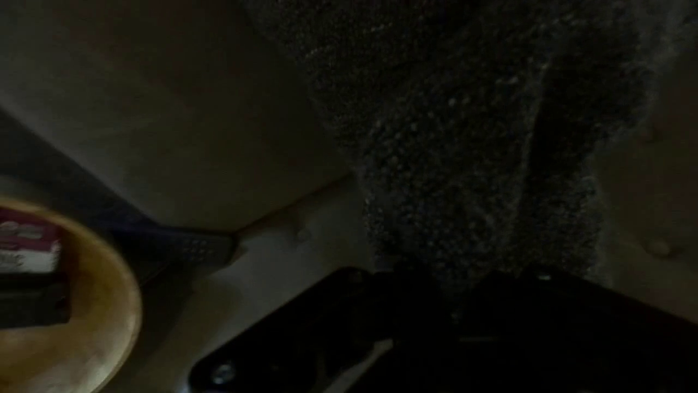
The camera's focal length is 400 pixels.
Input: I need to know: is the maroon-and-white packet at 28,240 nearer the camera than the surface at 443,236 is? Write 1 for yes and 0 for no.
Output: 0
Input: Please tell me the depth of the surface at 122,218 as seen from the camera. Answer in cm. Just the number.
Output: 45.2
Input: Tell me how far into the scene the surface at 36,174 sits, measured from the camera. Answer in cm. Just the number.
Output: 40.4
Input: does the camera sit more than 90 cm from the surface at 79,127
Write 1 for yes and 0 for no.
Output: 0
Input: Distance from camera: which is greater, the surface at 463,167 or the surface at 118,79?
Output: surface at 118,79
